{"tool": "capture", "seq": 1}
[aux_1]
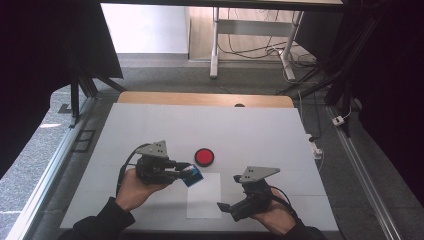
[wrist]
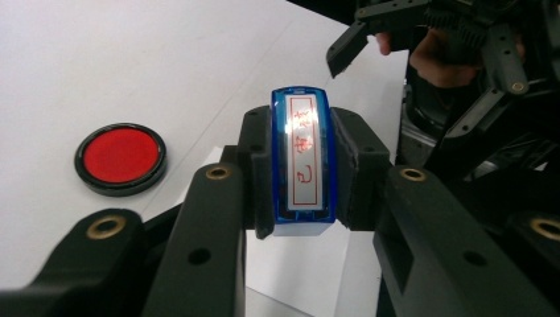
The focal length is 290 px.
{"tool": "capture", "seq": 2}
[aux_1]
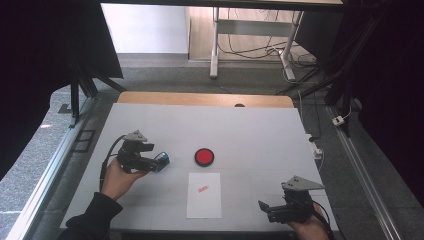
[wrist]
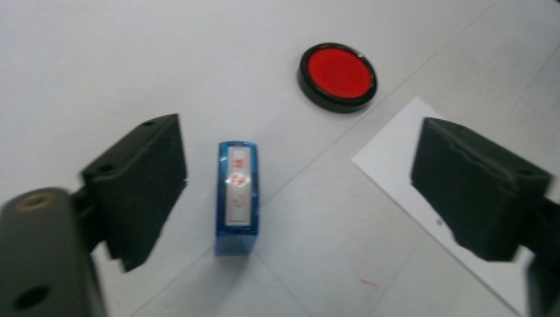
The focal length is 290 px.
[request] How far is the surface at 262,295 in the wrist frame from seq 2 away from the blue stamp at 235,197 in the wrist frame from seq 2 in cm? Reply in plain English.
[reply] Going straight from the surface at 262,295 in the wrist frame from seq 2 to the blue stamp at 235,197 in the wrist frame from seq 2 covers 6.9 centimeters.
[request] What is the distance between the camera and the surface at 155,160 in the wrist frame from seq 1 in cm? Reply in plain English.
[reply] The camera sees the surface at 155,160 in the wrist frame from seq 1 at a depth of 24.2 centimeters.
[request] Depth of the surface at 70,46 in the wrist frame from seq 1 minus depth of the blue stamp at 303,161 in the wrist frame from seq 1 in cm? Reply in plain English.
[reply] Along the optical axis, the surface at 70,46 in the wrist frame from seq 1 is offset behind the blue stamp at 303,161 in the wrist frame from seq 1 by 21.2 centimeters.
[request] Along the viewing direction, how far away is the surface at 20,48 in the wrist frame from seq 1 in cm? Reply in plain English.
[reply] The surface at 20,48 in the wrist frame from seq 1 lies at roughly 29.5 centimeters from the camera.
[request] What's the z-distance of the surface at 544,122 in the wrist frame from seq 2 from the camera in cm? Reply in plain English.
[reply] The camera is separated from the surface at 544,122 in the wrist frame from seq 2 by 28.4 centimeters.
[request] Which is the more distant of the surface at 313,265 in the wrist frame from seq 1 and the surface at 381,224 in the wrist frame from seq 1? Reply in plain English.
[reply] Of the surface at 313,265 in the wrist frame from seq 1 and the surface at 381,224 in the wrist frame from seq 1, the more distant from the viewpoint is the surface at 313,265 in the wrist frame from seq 1.
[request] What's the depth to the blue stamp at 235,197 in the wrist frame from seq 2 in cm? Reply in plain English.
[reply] The depth of the blue stamp at 235,197 in the wrist frame from seq 2 is 13.0 centimeters.
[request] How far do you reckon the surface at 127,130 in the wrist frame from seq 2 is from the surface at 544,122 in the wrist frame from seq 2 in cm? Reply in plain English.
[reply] Going straight from the surface at 127,130 in the wrist frame from seq 2 to the surface at 544,122 in the wrist frame from seq 2 covers 37.9 centimeters.
